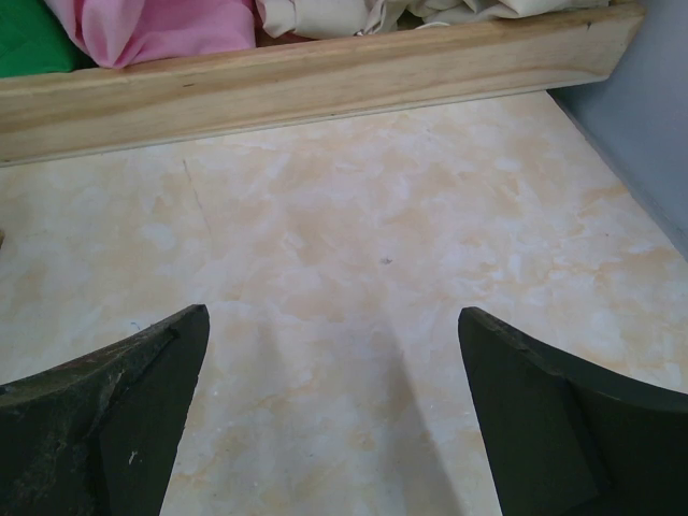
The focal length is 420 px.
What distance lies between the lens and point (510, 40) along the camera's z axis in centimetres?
27.7

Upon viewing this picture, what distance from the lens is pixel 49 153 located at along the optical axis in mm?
273

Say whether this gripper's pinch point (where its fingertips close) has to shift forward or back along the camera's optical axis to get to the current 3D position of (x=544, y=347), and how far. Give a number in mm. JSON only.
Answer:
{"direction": "back", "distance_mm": 47}

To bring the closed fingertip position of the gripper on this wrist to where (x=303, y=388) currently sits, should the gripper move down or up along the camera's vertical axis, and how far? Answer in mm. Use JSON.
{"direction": "down", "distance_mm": 41}

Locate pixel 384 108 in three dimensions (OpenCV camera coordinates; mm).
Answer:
(29, -111, 303)

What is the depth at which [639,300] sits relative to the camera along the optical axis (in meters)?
0.228

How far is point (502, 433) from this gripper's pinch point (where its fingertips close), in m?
0.065

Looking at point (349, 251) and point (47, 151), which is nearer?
point (349, 251)

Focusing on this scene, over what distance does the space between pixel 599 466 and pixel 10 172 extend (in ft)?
1.125

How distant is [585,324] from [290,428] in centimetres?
16.0

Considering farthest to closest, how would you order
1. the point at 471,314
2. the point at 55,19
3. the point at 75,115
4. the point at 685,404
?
the point at 75,115
the point at 55,19
the point at 471,314
the point at 685,404

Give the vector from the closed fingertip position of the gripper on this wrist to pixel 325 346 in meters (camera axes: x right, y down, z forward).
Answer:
(-0.006, 0.023, 0.064)

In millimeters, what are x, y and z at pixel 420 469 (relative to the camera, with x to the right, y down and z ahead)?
(34, 91, 184)

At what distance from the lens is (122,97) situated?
0.252m

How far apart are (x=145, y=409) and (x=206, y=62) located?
0.706 feet

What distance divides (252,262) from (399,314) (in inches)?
3.43

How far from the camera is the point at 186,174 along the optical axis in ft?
0.895

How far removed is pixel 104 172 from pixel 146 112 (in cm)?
4.9

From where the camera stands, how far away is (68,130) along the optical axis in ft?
0.860

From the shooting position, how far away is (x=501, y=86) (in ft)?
1.011

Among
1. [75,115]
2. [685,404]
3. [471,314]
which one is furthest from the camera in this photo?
[75,115]

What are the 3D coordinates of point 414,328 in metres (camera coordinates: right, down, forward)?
(0.037, 0.035, 0.218)

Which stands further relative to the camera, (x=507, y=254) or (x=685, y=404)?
(x=507, y=254)

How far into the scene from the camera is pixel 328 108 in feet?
0.960

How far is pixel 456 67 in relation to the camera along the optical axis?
11.27 inches

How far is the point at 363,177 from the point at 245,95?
0.304ft

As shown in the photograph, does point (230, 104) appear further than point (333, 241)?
Yes
